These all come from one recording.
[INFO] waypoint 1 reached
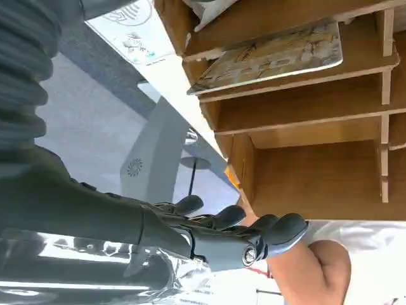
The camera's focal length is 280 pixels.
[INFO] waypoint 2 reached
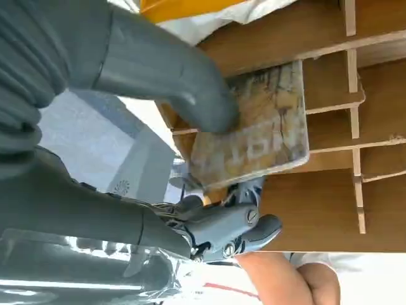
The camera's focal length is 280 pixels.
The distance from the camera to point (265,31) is 13.3 cm.
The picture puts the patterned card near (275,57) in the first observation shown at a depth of 10.6 cm.
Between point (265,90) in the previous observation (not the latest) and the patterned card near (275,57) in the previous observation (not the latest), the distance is 4.1 cm.
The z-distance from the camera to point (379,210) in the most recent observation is 18.1 cm.
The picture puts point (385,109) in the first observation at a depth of 13.4 cm.
